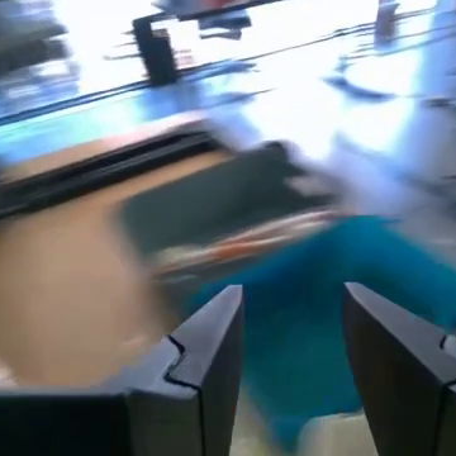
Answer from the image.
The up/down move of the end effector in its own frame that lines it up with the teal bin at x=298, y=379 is 6.6 inches down.
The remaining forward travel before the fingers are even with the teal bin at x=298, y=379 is 6.4 inches.
